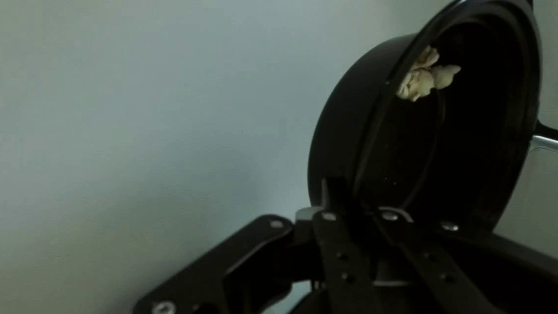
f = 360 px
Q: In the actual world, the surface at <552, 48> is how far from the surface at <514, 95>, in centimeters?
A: ~19.4cm
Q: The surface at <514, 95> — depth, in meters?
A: It's about 0.221m away.
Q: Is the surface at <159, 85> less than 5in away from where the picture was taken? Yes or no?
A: No.
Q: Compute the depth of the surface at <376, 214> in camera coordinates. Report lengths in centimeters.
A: It's roughly 13.0cm from the lens.
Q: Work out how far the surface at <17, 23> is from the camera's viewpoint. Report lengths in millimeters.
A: 173mm from the camera.
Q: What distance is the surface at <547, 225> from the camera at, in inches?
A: I'd say 19.4in.
